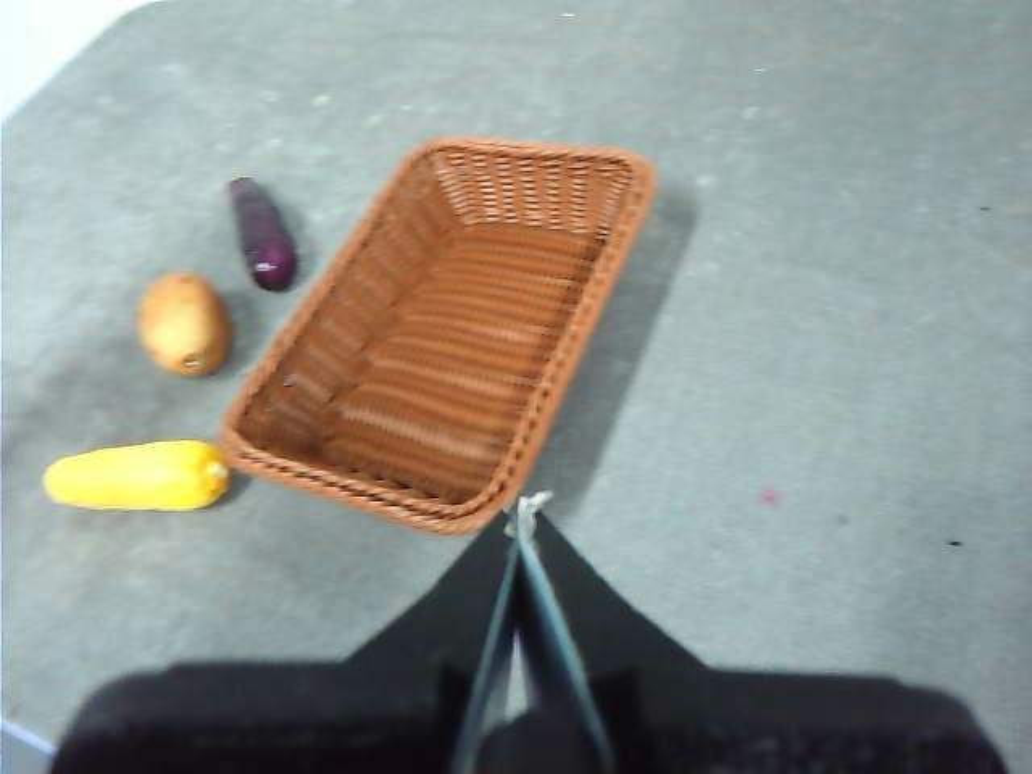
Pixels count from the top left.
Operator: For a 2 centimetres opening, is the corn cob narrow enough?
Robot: no
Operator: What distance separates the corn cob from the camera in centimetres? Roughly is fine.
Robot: 44 centimetres
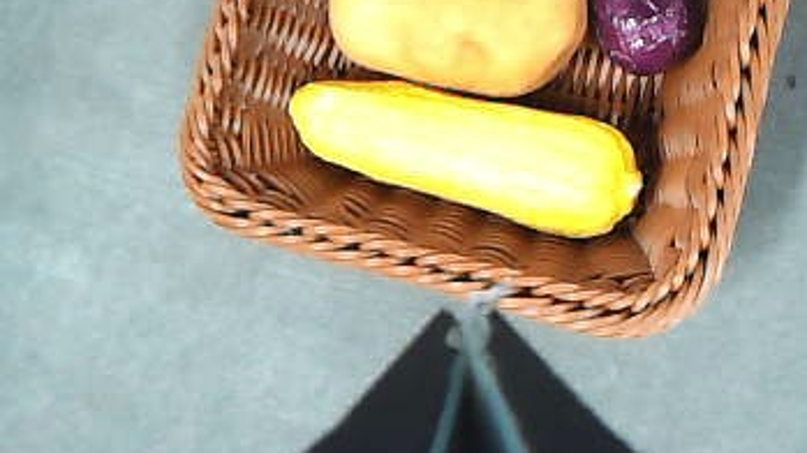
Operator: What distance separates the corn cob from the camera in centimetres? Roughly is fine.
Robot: 36 centimetres
